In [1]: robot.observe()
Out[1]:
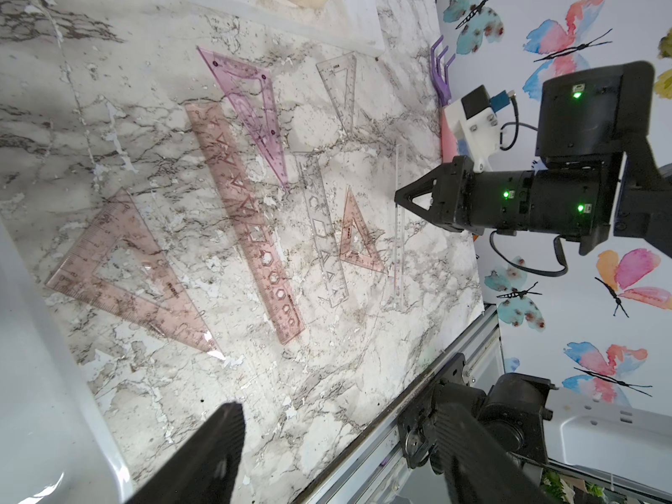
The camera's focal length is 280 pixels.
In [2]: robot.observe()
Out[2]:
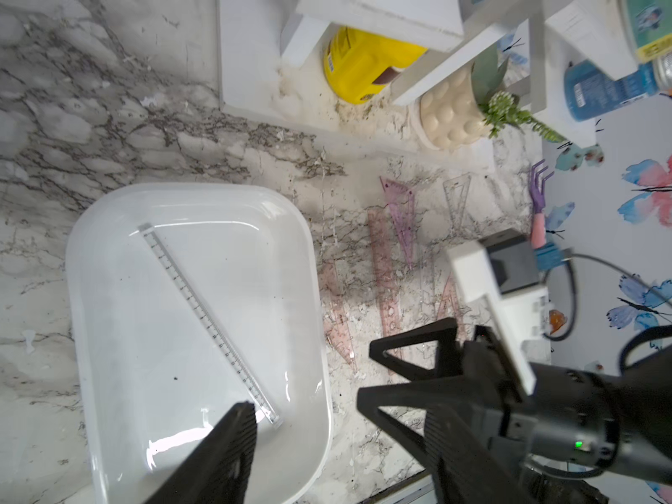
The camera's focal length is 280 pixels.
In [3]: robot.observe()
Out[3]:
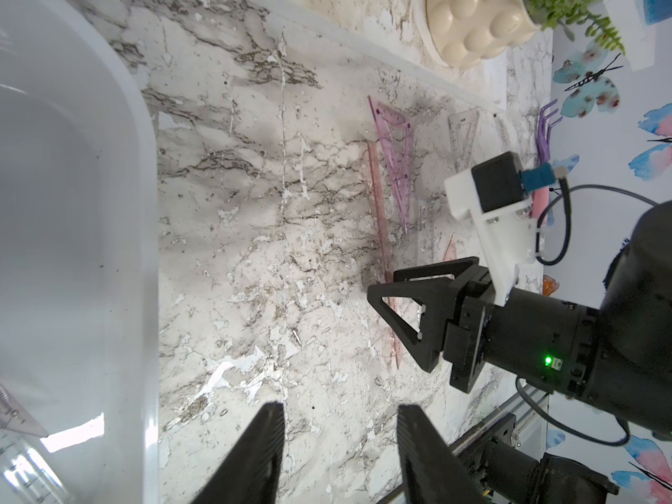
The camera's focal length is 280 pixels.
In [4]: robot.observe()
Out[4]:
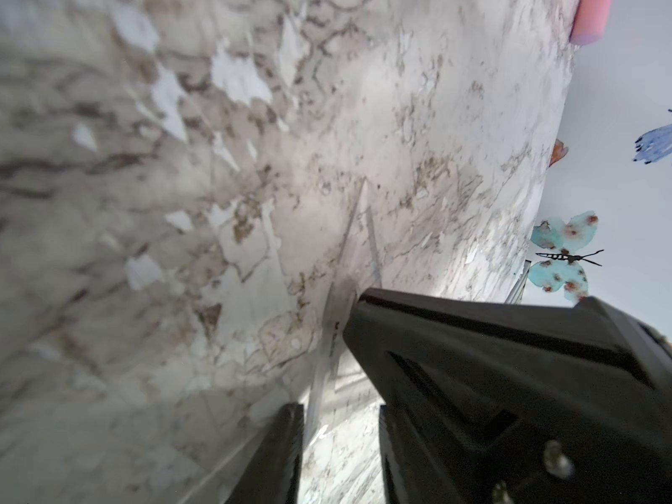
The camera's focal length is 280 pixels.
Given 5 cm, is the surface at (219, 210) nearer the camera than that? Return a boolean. False
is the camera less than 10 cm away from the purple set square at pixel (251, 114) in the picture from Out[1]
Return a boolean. False
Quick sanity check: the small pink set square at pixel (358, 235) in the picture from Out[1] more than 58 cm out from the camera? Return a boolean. False
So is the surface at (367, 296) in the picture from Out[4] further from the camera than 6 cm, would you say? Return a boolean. True
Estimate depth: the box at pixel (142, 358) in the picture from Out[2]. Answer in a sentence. Relative to the camera, the box at pixel (142, 358) in the picture from Out[2] sits at a depth of 23 cm.
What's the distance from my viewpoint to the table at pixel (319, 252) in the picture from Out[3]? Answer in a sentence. Judging by eye, the table at pixel (319, 252) in the picture from Out[3] is 24 cm from the camera.
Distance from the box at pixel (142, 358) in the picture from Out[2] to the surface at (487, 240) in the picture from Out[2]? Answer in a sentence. The surface at (487, 240) in the picture from Out[2] and the box at pixel (142, 358) in the picture from Out[2] are 28 cm apart.
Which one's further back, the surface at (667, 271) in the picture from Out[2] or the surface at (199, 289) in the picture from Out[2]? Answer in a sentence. Of the pair the surface at (667, 271) in the picture from Out[2] and the surface at (199, 289) in the picture from Out[2], the one farther out is the surface at (667, 271) in the picture from Out[2].
